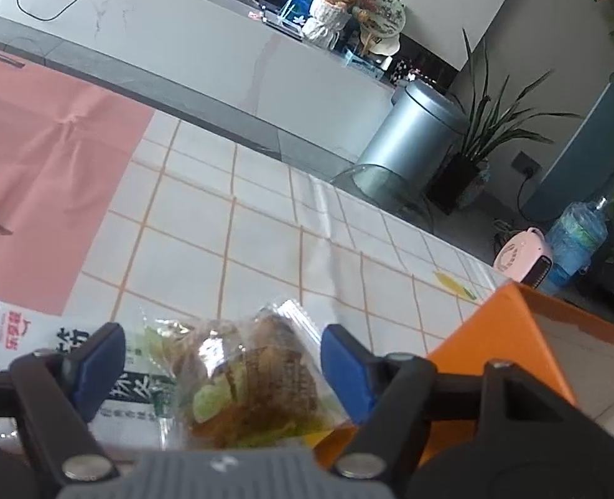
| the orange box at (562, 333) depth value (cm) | 15.3 |
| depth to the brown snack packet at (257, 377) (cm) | 15.0 |
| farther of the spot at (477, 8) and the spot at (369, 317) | spot at (477, 8) |
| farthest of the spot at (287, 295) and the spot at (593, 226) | spot at (593, 226) |
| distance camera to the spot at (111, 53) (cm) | 130.8 |
